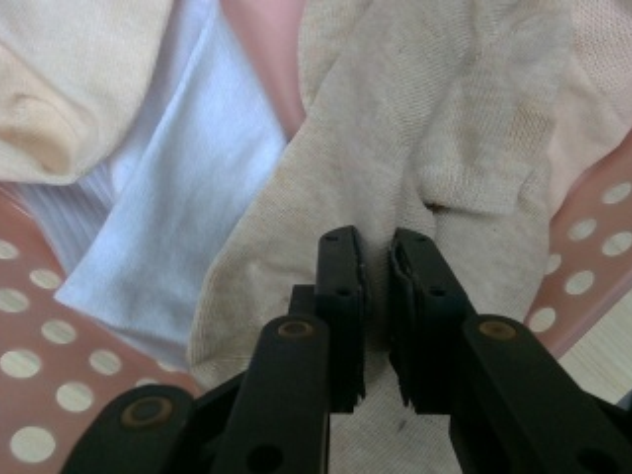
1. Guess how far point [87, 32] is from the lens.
approx. 0.111 m
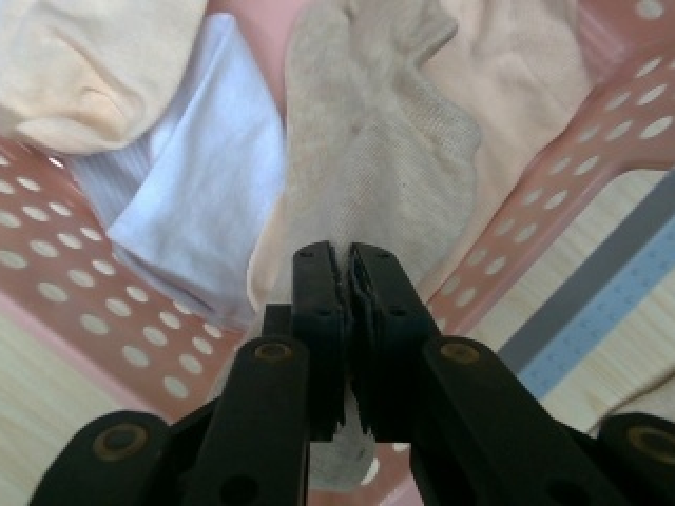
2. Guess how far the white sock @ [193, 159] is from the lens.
approx. 0.158 m
